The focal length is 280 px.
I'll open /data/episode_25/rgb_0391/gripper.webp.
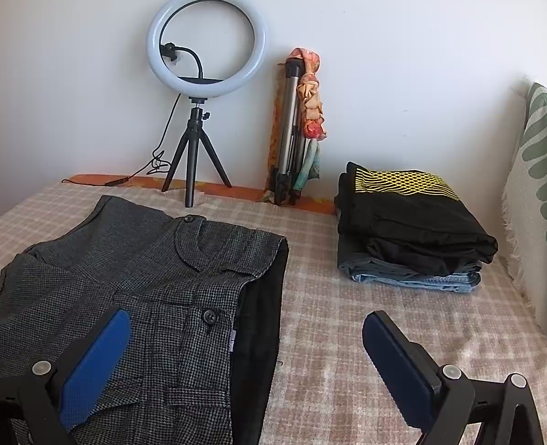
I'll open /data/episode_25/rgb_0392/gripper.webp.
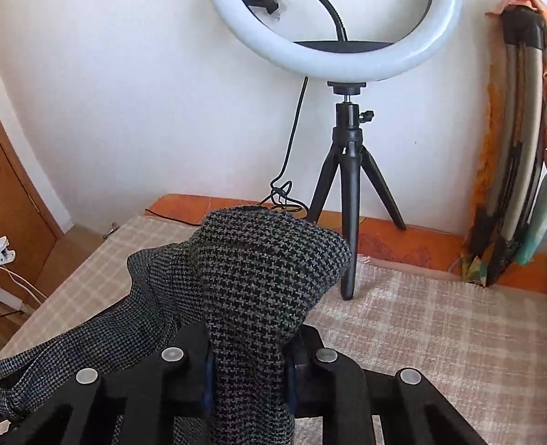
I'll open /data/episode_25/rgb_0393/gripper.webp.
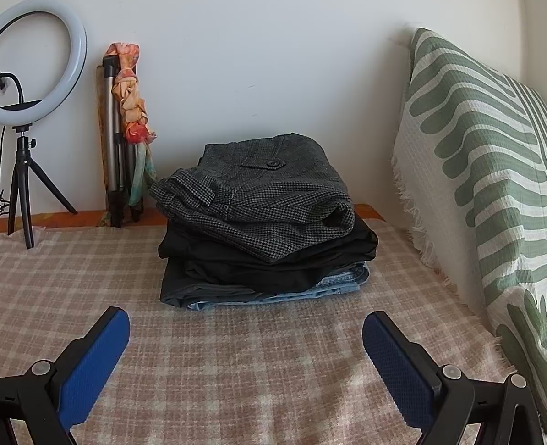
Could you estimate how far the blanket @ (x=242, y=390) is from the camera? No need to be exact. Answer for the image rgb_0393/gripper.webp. ~23 cm
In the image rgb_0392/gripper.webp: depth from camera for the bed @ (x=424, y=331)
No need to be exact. ~25 cm
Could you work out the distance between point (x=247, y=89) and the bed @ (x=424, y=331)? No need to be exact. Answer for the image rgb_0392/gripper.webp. ~37 cm
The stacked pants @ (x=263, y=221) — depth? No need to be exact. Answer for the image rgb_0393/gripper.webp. ~28 cm
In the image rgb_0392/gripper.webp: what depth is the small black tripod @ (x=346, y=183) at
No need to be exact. ~28 cm
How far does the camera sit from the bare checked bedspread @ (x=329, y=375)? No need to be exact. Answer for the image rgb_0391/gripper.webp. ~25 cm
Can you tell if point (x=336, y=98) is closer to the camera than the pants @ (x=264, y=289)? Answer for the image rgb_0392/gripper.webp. no
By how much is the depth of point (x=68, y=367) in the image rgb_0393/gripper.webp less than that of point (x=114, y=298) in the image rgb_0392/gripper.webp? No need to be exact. 32 cm
